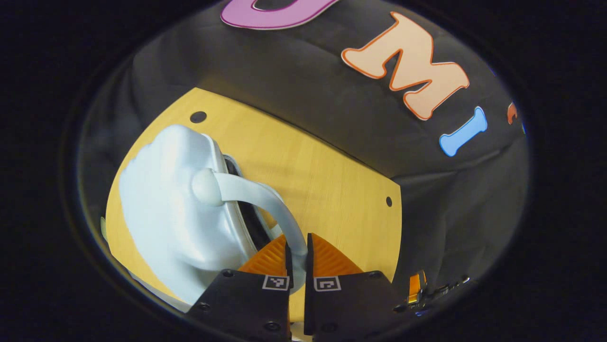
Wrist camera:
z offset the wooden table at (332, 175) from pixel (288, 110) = 3 in
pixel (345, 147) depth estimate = 22 in
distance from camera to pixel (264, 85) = 14 in
